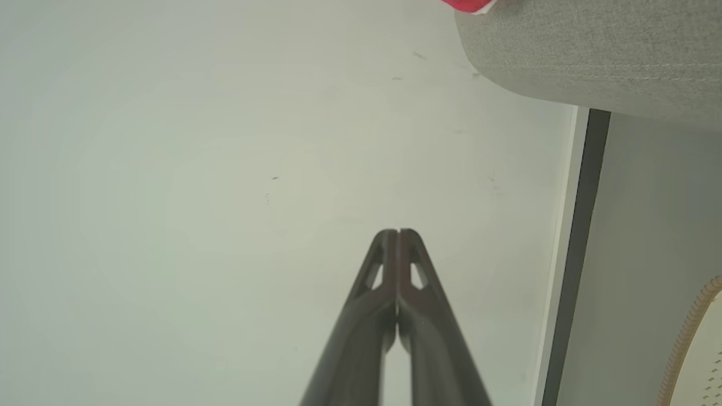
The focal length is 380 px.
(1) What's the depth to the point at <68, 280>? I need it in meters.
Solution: 0.729 meters
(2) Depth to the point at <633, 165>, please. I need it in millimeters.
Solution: 576 millimeters
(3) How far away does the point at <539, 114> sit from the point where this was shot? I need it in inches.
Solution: 24.2 inches
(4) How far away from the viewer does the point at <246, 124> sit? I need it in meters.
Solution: 0.637 meters
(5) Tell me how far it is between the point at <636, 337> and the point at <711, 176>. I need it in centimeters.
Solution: 30.9 centimeters
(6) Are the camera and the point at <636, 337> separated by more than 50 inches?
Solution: nope
